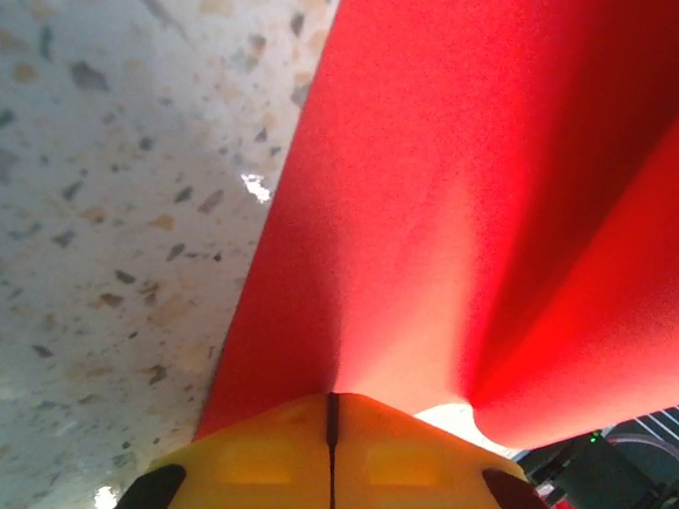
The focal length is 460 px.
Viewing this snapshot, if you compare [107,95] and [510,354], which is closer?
[107,95]

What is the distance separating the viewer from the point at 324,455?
0.07m

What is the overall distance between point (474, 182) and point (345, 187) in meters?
0.03

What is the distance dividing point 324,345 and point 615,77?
2.63 inches

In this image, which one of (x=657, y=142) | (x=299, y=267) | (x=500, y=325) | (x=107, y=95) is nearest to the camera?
(x=107, y=95)

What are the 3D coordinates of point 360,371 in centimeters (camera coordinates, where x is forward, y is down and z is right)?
(9.3, 2.4, 0.4)

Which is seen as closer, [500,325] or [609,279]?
[609,279]

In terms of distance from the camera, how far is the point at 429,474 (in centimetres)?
6.8

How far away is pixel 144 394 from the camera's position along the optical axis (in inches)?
2.42

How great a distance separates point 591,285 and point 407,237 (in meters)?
0.05

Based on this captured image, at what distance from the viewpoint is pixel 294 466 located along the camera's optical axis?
0.217 feet

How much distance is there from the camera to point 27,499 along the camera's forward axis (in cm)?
6.0

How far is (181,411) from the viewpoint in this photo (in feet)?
0.22

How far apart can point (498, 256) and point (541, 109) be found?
0.109 ft

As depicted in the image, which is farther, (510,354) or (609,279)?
(510,354)

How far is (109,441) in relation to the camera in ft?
0.21

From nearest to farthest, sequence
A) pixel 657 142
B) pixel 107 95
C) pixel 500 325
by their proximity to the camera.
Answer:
pixel 107 95, pixel 657 142, pixel 500 325

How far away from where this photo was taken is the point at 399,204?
6.9 centimetres

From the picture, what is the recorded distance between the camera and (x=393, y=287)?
0.08 m

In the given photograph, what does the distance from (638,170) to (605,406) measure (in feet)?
0.19

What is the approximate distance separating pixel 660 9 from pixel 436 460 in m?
0.08

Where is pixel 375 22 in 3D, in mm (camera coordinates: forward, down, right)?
(48, -25, 4)

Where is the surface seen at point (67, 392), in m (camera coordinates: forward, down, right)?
(0.053, 0.016, -0.032)
